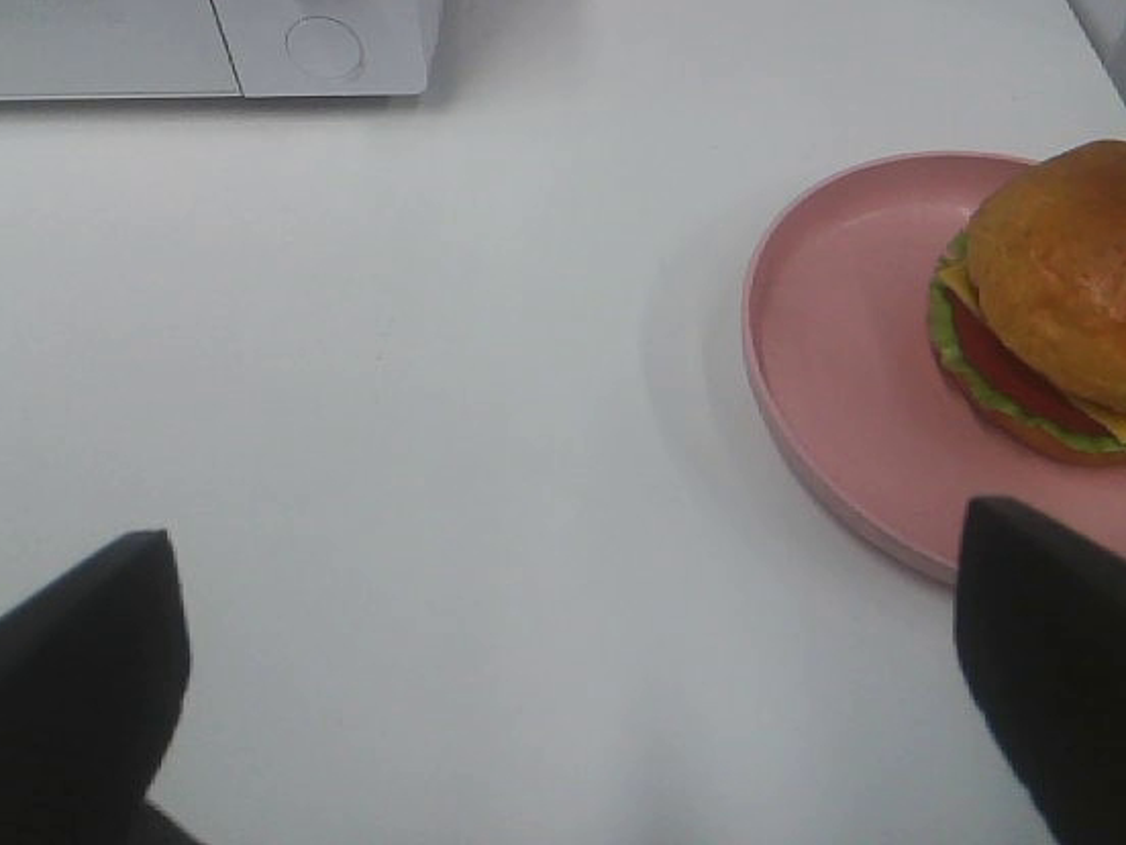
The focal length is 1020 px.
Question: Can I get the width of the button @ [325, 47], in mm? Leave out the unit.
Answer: 34

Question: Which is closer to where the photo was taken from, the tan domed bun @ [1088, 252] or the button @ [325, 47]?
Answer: tan domed bun

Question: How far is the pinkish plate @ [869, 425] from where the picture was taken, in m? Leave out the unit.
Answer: 0.401

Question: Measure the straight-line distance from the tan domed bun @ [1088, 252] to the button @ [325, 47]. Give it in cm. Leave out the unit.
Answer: 33.4

